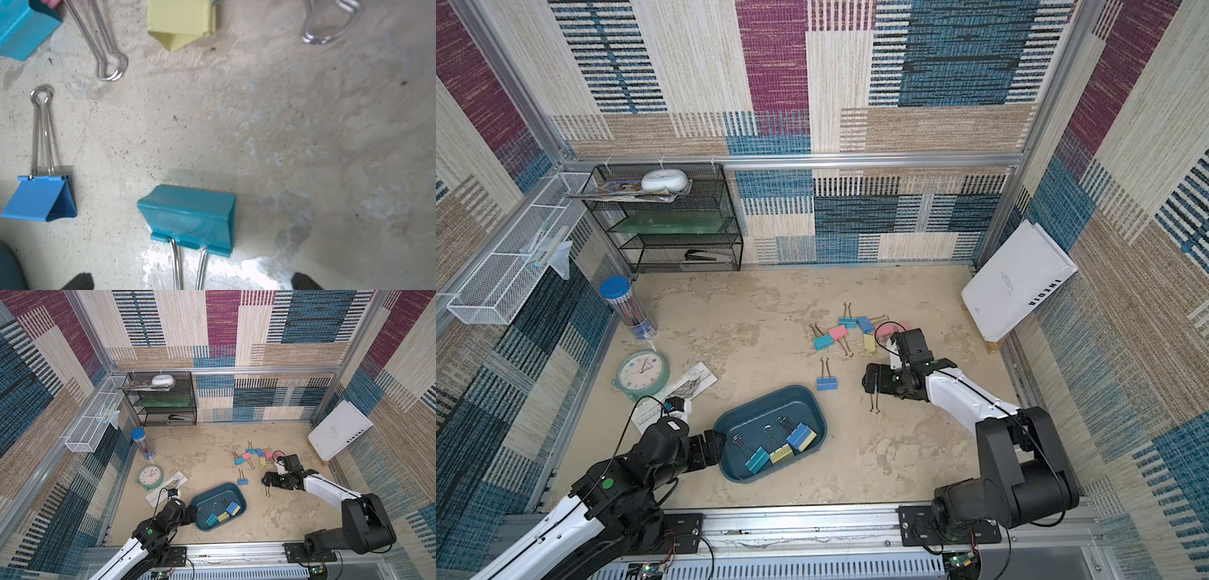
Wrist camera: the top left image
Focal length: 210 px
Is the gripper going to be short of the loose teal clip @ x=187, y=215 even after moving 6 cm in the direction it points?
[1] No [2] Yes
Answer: 1
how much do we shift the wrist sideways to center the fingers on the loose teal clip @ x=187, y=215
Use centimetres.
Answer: Left 0.3 cm
